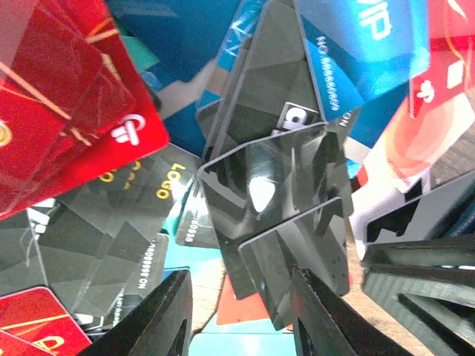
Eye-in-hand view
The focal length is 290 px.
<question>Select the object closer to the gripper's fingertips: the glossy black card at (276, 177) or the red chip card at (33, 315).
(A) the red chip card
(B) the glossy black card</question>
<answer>B</answer>
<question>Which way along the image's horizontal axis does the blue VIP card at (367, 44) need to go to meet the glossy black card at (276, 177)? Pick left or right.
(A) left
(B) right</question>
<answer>A</answer>
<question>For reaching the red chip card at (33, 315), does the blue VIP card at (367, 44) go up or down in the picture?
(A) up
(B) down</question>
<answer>B</answer>
